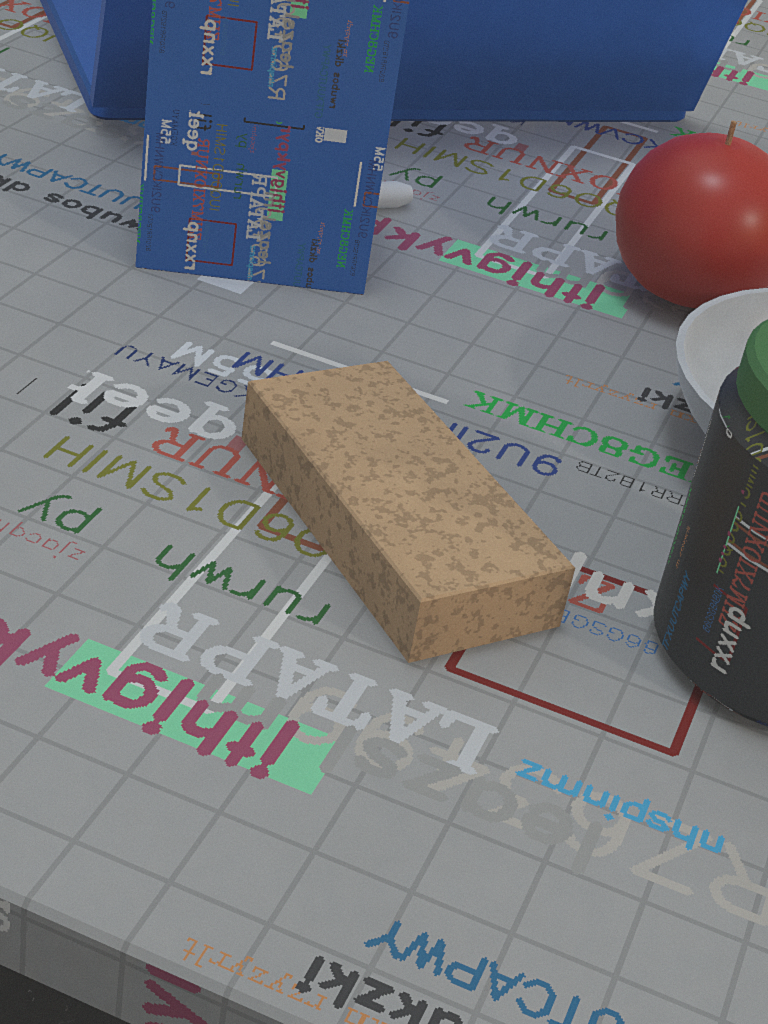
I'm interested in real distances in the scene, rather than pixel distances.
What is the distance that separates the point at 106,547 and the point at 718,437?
0.652ft

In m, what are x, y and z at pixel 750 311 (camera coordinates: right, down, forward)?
(0.149, -0.081, 0.681)

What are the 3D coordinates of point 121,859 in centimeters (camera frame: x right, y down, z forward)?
(-6.9, 9.1, 44.1)

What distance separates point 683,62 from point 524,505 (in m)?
0.386

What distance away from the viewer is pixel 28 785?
0.457 m

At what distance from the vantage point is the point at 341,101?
65.9cm

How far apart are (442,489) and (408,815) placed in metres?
0.127

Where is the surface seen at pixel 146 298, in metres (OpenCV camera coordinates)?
(-0.097, -0.087, 0.682)

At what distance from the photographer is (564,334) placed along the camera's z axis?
70.8cm

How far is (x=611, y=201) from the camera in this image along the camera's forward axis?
82.5cm

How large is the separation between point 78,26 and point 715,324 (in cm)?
40.2

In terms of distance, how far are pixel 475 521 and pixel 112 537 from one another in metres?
0.119

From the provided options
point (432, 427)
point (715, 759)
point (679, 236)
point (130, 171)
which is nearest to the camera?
point (715, 759)

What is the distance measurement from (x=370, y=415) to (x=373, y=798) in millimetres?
161

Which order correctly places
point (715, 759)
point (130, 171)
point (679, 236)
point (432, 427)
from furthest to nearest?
point (130, 171), point (679, 236), point (432, 427), point (715, 759)

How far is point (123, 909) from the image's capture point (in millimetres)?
428

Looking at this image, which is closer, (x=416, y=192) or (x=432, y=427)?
(x=432, y=427)

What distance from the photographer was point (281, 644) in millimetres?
520

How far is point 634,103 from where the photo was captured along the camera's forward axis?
902mm

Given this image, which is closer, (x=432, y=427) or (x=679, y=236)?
(x=432, y=427)

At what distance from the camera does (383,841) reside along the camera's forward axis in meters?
0.459

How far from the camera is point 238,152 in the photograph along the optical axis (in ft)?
2.201

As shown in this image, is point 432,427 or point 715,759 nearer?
point 715,759
